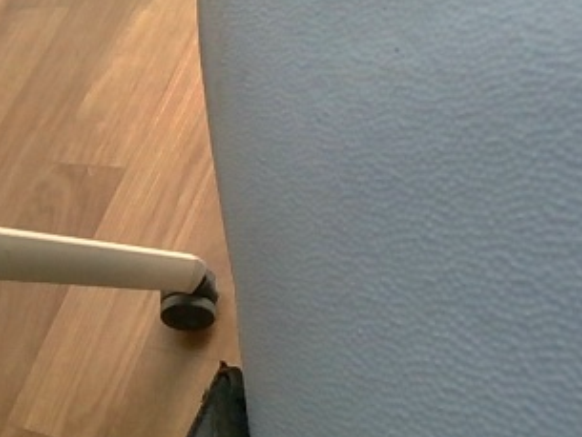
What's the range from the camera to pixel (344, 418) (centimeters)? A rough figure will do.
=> 7 cm from the camera.
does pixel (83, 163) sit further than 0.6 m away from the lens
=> yes
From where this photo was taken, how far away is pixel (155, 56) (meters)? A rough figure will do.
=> Pixel (155, 56) sits about 0.93 m away.
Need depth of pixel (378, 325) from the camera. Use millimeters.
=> I'd estimate 67 mm.
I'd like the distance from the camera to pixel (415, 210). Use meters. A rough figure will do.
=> I'd estimate 0.07 m.
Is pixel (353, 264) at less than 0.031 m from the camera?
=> no
